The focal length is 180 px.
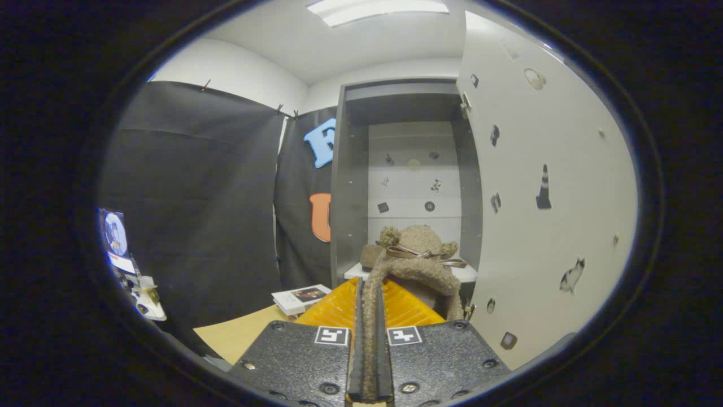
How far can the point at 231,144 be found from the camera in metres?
0.84

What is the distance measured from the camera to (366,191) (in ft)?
2.23

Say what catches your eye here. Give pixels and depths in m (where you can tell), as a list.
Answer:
- screen (116, 240)
- teddy bear (416, 255)
- wooden table (243, 333)
- cabinet door (543, 198)
- open shoe cabinet (395, 169): 0.691 m

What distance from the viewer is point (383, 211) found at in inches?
27.37

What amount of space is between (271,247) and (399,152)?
1.00 meters

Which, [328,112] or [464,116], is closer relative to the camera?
[464,116]

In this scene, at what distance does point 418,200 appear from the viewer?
65.9 cm

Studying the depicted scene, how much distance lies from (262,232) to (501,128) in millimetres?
1237

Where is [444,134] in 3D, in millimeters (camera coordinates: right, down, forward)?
(312, -350, 639)

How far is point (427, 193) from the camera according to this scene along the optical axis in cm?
65.2

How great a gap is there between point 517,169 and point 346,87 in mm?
542

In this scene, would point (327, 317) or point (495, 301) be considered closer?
point (327, 317)

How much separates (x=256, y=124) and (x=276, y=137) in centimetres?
20.0

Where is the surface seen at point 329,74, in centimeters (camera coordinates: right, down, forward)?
(-44.4, -187.4, 160.3)

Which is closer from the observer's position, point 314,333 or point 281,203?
point 314,333

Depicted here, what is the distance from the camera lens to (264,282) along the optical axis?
984mm

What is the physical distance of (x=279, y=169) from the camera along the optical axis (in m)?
1.12

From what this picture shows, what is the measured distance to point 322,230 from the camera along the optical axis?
1030 mm
